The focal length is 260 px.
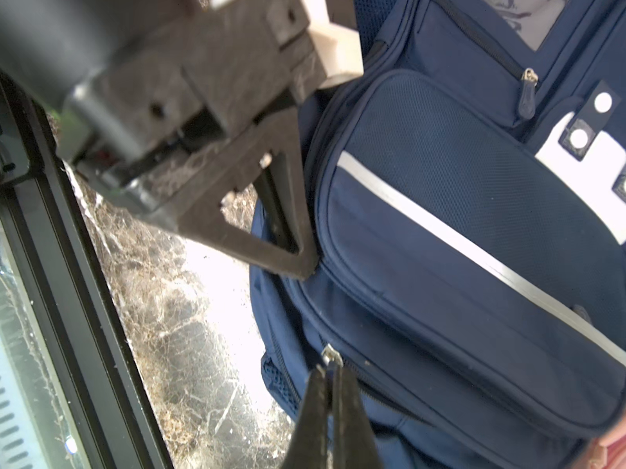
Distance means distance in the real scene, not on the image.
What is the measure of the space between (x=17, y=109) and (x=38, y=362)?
20.9 centimetres

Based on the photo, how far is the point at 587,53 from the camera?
18.7 centimetres

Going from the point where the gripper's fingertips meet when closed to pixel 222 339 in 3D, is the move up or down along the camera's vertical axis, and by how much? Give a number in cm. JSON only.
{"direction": "down", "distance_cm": 4.0}

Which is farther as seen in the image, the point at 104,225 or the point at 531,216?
the point at 104,225

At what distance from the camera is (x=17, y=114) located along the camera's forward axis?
0.818 ft

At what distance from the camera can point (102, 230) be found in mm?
256

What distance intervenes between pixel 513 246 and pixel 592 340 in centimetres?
7.9

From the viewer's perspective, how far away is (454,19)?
0.179 meters

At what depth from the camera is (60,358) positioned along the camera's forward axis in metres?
0.250

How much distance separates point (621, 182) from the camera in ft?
0.616

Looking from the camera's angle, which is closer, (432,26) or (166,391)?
(432,26)

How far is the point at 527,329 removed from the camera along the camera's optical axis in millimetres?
147

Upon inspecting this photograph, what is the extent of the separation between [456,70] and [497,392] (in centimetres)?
19.2

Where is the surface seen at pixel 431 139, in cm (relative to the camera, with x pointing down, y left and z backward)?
(-5.3, -7.1, -15.2)

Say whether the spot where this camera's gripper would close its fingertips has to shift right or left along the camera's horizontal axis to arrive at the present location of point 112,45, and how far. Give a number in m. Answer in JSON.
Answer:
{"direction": "left", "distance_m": 0.048}

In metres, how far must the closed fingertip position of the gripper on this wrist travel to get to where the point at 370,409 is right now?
0.066

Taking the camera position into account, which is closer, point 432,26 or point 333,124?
point 333,124

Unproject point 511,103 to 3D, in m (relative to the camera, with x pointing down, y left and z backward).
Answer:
(-0.091, -0.149, -0.186)

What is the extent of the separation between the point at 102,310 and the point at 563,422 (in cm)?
35.0

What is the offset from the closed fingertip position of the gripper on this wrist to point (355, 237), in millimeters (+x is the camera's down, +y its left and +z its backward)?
(-49, -14, -31)

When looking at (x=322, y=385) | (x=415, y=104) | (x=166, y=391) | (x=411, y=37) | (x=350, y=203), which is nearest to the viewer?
(x=322, y=385)

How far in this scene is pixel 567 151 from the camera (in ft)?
0.609

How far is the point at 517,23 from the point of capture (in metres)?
0.190

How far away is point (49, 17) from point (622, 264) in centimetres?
31.7

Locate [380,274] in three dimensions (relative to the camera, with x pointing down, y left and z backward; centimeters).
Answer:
(1.8, -3.4, -12.7)

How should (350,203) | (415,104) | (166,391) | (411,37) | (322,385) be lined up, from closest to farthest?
(322,385)
(350,203)
(415,104)
(411,37)
(166,391)

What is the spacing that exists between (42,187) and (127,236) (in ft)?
0.282
